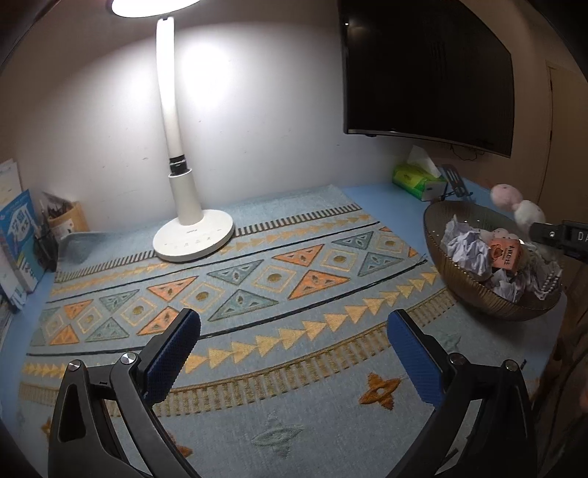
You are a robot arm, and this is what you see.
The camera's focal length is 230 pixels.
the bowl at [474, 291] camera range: 182 millimeters
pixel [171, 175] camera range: 356 millimeters
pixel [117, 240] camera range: 399 millimeters
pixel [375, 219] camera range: 422 millimeters
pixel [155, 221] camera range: 441 millimeters
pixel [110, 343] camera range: 199 millimeters
